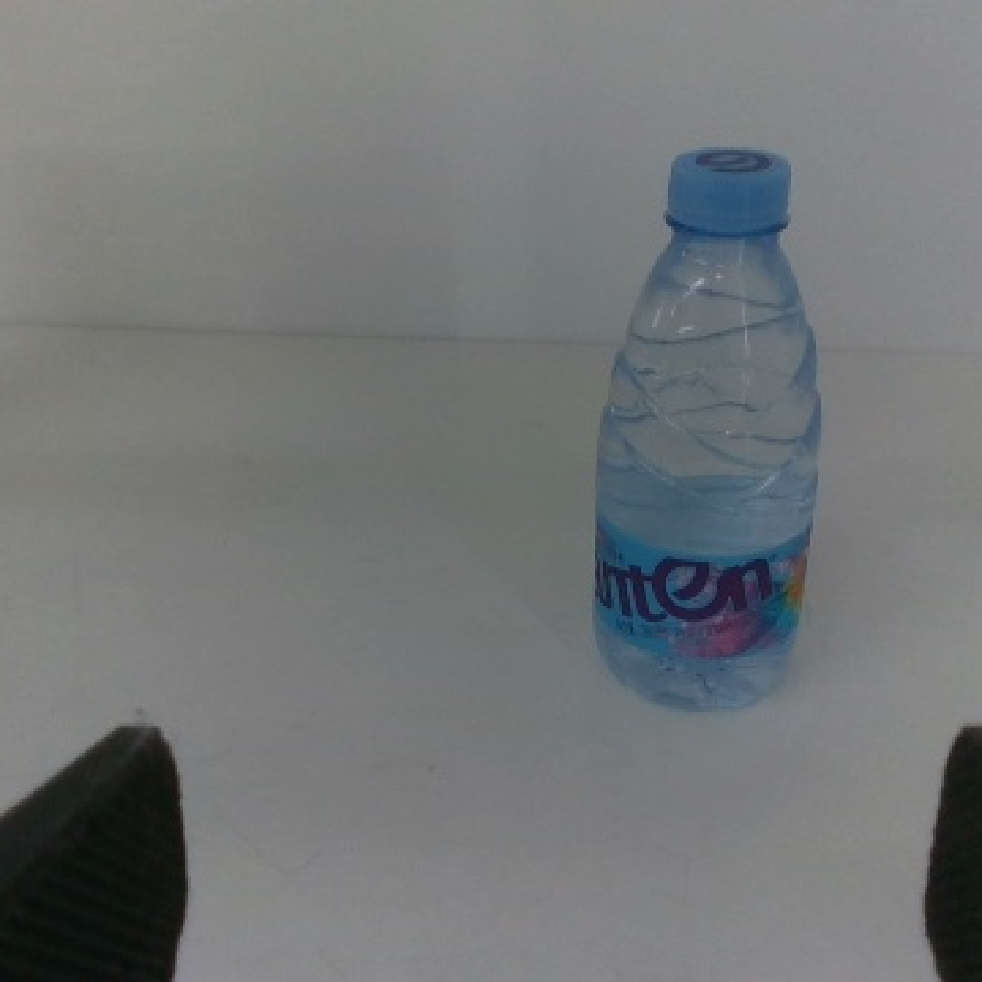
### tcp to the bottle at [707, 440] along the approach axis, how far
Approximately 22.4 cm

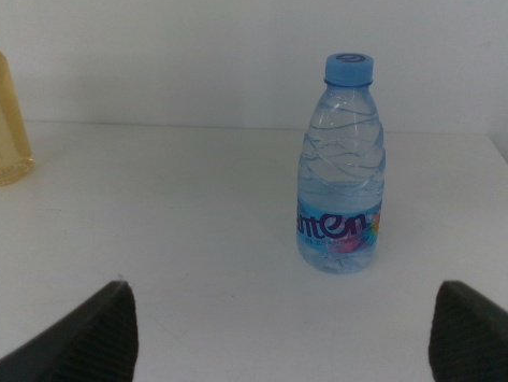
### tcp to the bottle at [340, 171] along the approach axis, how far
Approximately 22.5 cm

